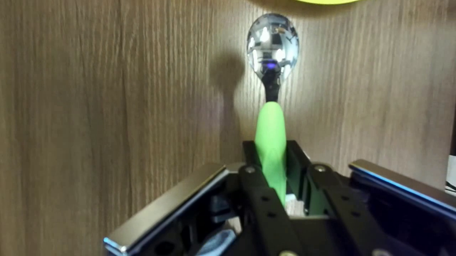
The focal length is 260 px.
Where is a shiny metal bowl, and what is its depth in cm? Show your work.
Location: (273, 46)
Edges: (247, 57), (297, 57)
Apparent span = 297 - 247 = 50 px
Real span ≈ 3.0 cm
Distance from the camera = focal length × real span / apparent span = 260 × 3.0 / 50 = 15.6 cm
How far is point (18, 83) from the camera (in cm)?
20.9
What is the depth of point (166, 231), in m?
0.087
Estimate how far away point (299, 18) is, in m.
0.225
